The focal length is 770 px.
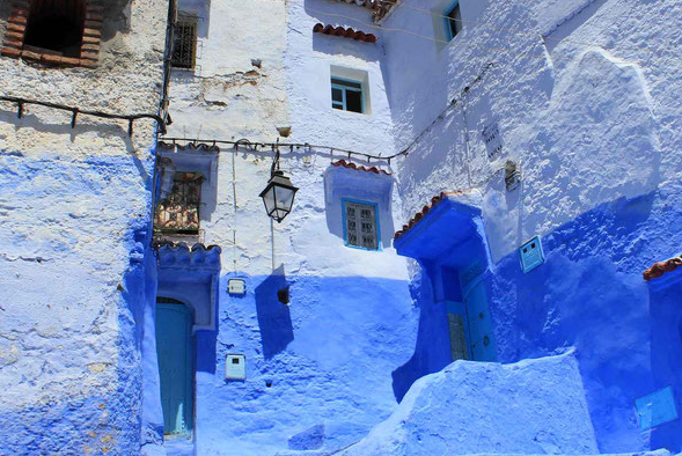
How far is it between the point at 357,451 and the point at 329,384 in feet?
12.4

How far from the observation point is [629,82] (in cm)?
961

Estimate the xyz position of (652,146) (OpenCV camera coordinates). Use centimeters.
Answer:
(374, -98, 910)

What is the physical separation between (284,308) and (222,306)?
911 millimetres

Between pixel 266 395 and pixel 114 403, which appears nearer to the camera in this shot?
pixel 114 403

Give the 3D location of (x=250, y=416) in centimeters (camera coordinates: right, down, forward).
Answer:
(-123, 258, 1077)

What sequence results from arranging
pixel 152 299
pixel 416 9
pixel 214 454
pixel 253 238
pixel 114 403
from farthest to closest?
pixel 416 9
pixel 253 238
pixel 214 454
pixel 152 299
pixel 114 403

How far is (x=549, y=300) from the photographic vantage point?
32.5 ft

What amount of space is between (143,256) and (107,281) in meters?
0.33

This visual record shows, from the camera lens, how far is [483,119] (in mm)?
12038

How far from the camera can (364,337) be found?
1185 centimetres

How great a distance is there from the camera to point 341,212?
12976 mm

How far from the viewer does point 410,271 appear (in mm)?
12659

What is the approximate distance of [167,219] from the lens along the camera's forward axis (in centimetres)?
1204

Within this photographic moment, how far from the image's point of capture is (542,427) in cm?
857

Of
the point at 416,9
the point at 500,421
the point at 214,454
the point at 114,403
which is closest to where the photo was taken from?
the point at 114,403

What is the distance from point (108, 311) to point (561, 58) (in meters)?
7.78

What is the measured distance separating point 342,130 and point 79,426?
956 centimetres

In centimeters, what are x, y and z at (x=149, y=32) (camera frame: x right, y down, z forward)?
(-158, -162, 651)

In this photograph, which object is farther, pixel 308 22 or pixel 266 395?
pixel 308 22

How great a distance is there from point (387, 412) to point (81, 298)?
6776 mm

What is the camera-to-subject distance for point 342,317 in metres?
11.9

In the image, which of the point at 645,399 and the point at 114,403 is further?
the point at 645,399
